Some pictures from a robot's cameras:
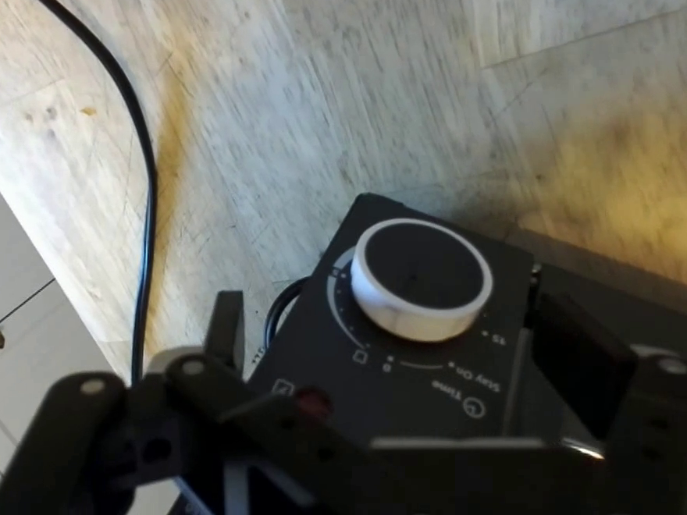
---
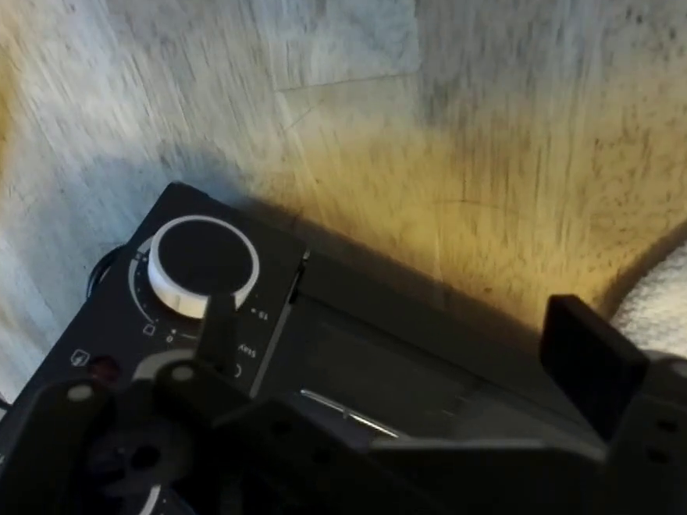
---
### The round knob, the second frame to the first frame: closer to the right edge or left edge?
Right edge.

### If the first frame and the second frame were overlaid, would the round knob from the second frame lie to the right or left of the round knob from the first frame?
Left.

